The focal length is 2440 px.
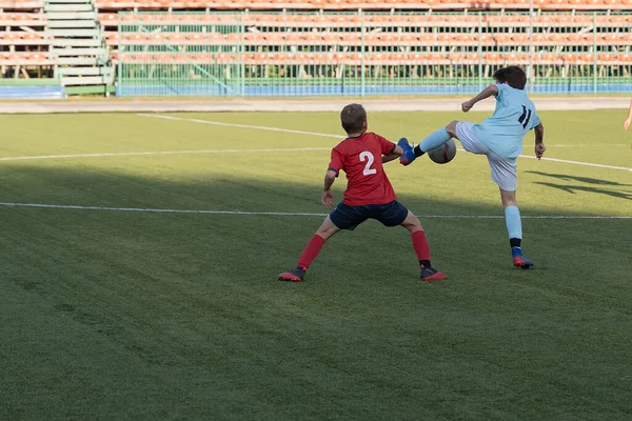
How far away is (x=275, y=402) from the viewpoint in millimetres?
10125

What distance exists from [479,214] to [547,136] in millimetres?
22384

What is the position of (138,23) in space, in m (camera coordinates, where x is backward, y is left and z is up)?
(-74.62, 5.44, 5.73)

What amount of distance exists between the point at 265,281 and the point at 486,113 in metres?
46.5

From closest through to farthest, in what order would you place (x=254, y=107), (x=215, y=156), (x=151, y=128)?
(x=215, y=156)
(x=151, y=128)
(x=254, y=107)

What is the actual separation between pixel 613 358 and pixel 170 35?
207ft

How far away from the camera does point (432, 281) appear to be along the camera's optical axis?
15844 millimetres

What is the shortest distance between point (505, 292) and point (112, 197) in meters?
10.7

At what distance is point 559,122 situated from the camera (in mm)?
53906

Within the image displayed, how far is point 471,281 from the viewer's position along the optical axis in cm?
1584

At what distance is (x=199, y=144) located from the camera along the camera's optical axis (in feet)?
131

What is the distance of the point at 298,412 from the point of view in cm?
984

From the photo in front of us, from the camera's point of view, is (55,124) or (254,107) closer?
(55,124)

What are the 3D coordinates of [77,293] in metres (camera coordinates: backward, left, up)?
(-14.92, 1.46, -0.51)

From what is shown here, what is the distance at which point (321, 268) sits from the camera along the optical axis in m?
16.9

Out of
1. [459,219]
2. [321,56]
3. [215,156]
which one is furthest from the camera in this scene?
[321,56]

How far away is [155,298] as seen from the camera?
14.6 m

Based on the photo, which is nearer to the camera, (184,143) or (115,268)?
(115,268)

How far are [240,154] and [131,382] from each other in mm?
25583

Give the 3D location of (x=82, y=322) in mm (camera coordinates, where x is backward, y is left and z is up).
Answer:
(-13227, 1267, -609)

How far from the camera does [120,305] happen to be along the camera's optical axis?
1416cm

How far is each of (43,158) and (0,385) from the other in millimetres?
24231

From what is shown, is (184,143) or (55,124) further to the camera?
(55,124)
